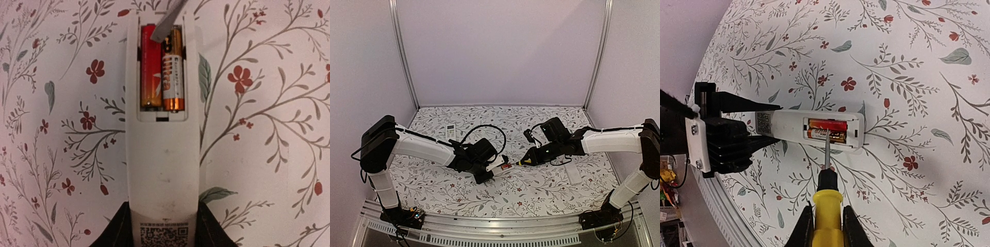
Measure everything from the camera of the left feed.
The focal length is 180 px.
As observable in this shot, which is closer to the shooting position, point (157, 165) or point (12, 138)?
point (157, 165)

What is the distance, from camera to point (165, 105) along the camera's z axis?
0.08 meters

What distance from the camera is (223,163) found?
0.312 ft

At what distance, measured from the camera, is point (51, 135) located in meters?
0.12

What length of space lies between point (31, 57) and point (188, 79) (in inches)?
6.25

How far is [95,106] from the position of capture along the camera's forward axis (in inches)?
4.49

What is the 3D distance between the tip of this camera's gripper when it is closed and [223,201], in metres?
0.04

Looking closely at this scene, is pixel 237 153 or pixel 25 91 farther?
pixel 25 91

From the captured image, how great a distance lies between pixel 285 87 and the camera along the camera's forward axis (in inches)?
3.41

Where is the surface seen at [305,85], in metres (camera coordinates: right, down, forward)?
(0.088, -0.022, 0.083)

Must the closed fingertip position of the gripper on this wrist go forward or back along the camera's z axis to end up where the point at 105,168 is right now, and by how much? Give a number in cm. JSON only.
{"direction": "forward", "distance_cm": 1.8}

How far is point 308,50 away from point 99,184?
170 mm

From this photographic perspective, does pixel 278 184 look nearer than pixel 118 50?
Yes

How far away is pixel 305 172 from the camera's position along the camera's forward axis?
8.2 centimetres

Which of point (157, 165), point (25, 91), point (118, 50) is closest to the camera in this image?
point (157, 165)

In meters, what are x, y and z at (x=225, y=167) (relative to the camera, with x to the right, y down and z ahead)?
(0.036, 0.027, 0.095)

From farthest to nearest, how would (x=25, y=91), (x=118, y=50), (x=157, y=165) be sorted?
1. (x=25, y=91)
2. (x=118, y=50)
3. (x=157, y=165)

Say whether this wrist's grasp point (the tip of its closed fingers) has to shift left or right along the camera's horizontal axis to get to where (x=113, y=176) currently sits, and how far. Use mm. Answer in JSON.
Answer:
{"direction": "left", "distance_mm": 34}

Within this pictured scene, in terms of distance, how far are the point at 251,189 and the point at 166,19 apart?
10.6 cm

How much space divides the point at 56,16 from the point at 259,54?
0.18m

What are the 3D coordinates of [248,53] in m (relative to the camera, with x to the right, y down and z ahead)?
(0.051, -0.041, 0.092)

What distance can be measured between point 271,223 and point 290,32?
0.13 meters

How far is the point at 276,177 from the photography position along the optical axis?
3.43 inches

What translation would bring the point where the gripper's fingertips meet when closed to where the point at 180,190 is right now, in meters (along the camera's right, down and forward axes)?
(0.008, -0.018, -0.014)

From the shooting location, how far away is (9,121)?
142 millimetres

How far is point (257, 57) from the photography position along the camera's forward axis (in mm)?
90

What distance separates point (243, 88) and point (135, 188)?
7.9 centimetres
